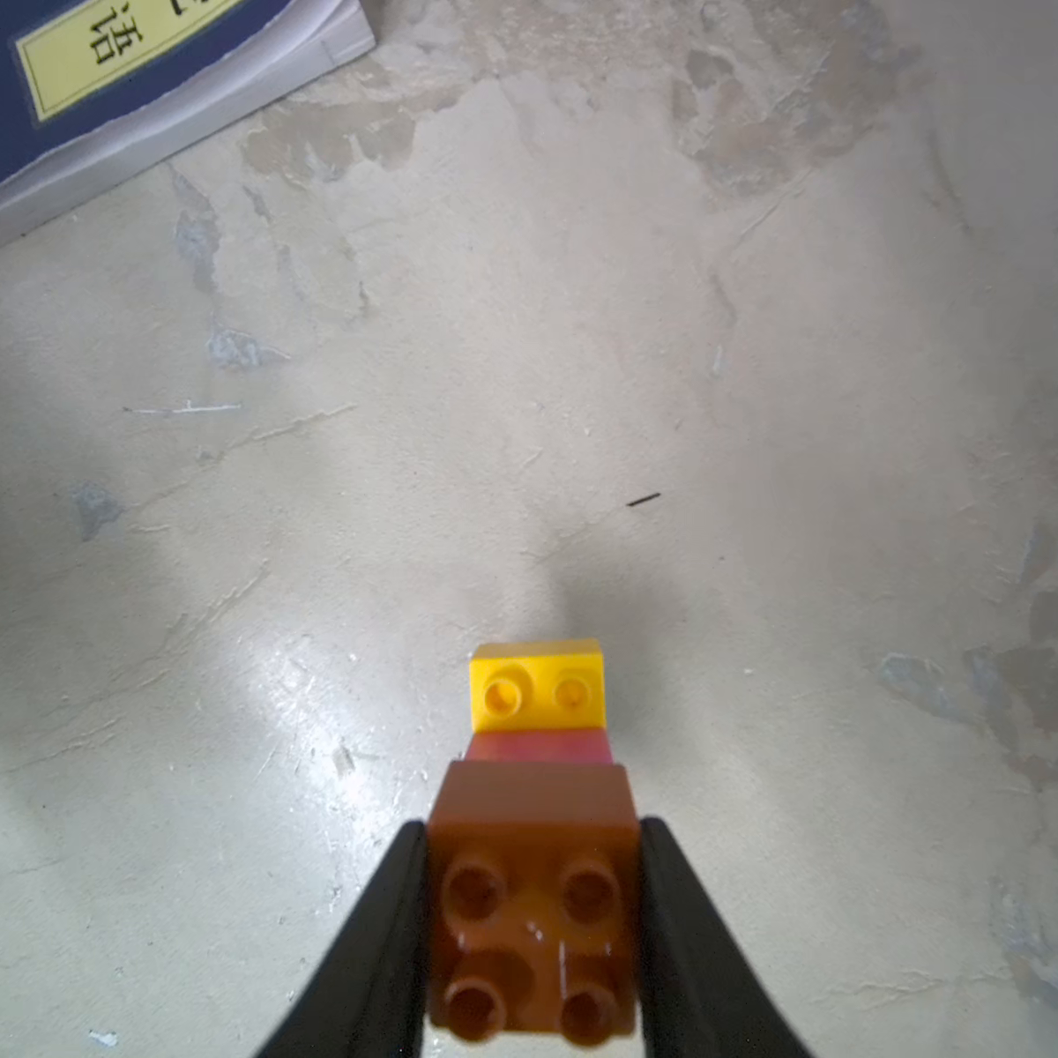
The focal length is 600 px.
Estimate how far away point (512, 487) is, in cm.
20.1
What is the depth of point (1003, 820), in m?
0.195
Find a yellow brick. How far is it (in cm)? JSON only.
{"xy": [536, 685], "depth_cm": 15.1}
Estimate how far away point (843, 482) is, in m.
0.198
